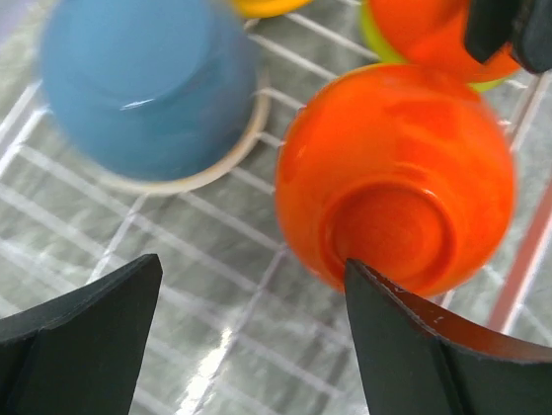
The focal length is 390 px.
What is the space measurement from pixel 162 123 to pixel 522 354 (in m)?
0.159

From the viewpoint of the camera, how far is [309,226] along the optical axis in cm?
16.7

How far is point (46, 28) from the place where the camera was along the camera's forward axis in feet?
0.590

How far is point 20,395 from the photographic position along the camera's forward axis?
0.064 metres

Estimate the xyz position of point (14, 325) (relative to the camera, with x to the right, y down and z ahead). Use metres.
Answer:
(-0.054, 0.024, 0.076)

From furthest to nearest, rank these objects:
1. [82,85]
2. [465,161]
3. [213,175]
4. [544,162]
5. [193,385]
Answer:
[544,162], [193,385], [213,175], [82,85], [465,161]

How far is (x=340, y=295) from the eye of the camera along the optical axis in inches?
10.00

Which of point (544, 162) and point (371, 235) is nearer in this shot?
point (371, 235)

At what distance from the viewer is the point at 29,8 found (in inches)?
11.48

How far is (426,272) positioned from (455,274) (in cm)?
1.3

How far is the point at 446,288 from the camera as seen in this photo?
162 mm

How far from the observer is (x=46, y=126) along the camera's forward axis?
27.3 centimetres

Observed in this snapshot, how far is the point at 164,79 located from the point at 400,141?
10.3 centimetres

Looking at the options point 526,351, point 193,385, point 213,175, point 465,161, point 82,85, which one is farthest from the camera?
point 193,385

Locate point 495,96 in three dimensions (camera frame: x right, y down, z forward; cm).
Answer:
(15.9, -8.1, 28.5)

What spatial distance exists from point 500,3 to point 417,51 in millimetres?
80

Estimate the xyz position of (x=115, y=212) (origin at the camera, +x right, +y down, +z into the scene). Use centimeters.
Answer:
(-11.0, 0.4, 26.2)

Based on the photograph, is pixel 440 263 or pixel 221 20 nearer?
pixel 440 263

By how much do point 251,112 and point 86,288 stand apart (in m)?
0.130

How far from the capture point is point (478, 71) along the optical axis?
213mm

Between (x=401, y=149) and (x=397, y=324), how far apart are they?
78mm

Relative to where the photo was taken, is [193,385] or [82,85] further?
[193,385]

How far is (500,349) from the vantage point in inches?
2.52
